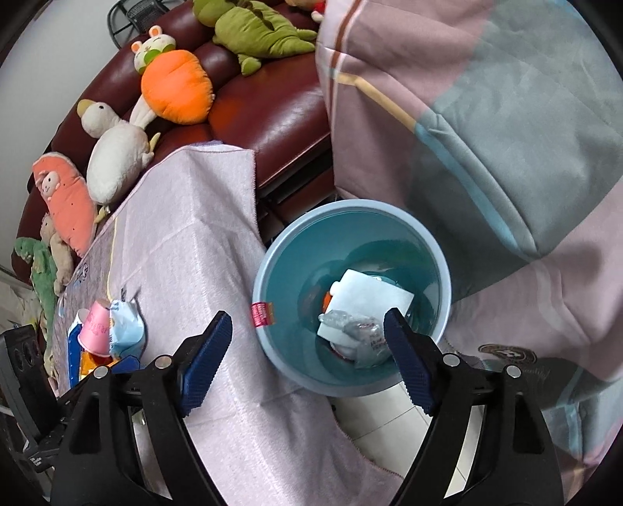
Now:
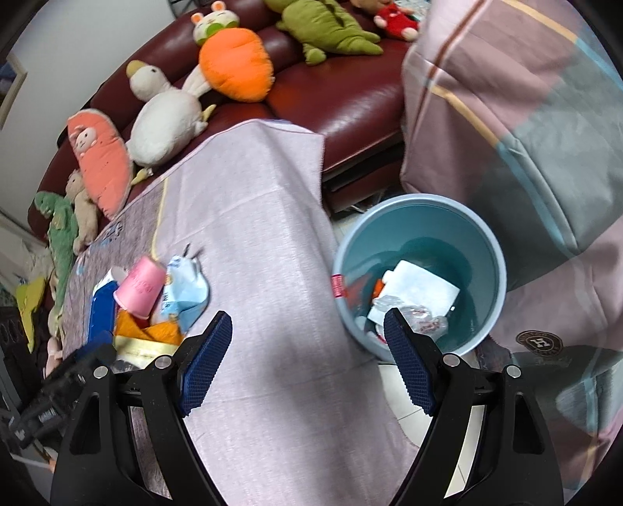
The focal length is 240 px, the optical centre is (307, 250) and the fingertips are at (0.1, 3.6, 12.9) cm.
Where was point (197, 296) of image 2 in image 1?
[136, 335]
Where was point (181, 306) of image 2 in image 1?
[120, 347]
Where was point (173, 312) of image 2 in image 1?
[116, 352]
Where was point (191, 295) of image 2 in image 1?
[131, 335]
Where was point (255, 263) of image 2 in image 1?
[174, 301]
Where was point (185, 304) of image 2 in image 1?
[123, 345]
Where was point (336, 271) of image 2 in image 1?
[256, 299]
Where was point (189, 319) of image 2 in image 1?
[132, 356]
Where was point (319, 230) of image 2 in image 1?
[245, 254]
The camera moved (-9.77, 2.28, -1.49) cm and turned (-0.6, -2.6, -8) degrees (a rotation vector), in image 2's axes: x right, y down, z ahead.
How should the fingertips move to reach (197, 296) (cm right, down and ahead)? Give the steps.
In image 1: (136, 335)
Lens distortion: too large to triangulate
Estimated depth ≈ 27.5 cm
Right of the camera ≈ -13.8 cm
Down from the camera ≈ 5.7 cm
From the fingertips = (right, down, depth) - fingertips = (-13.8, 5.7, 27.5) - (0.1, 3.6, 12.9) = (-13.9, 2.1, 14.6) cm
Between the fingers? no
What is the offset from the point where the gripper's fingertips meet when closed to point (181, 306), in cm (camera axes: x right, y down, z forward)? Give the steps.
In image 1: (120, 347)
Lens distortion: too large to triangulate
Estimated depth ≈ 24.6 cm
Right of the camera ≈ -14.7 cm
Down from the camera ≈ 6.5 cm
From the fingertips = (right, down, depth) - fingertips = (-14.7, 6.5, 24.6) - (0.1, 3.6, 12.9) = (-14.8, 2.9, 11.7) cm
Between the fingers? no
